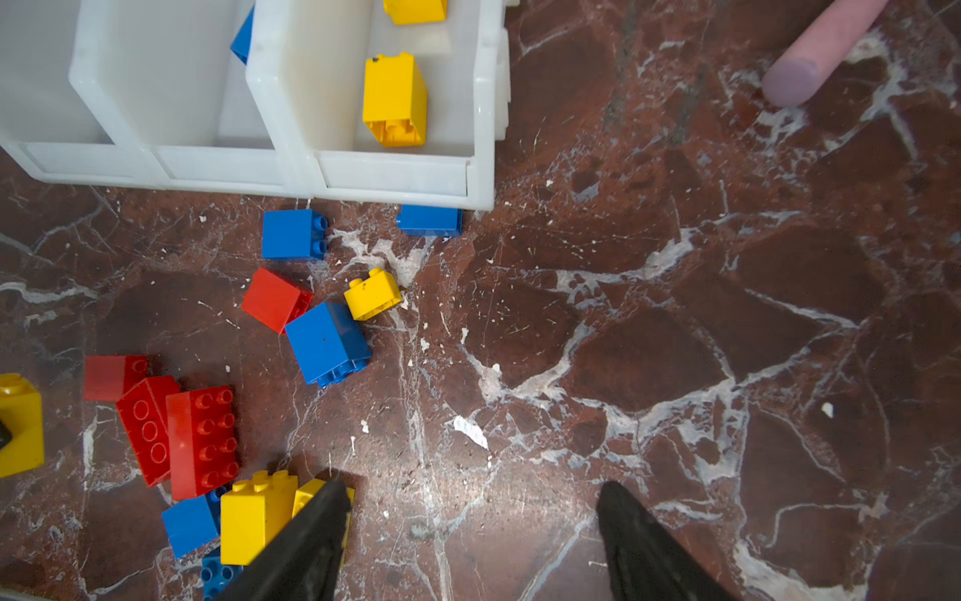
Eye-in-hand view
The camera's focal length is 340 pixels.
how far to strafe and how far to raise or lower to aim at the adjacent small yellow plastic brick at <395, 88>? Left by 4.2 cm and up by 10.3 cm
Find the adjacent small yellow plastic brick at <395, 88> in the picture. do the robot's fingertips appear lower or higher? Lower
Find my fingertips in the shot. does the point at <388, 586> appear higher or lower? Lower
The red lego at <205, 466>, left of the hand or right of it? Left
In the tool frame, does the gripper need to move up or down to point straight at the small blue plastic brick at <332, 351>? Down
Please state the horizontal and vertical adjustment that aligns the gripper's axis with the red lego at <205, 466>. Left by 17.5 cm and down by 10.7 cm
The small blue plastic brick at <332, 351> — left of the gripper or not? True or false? True
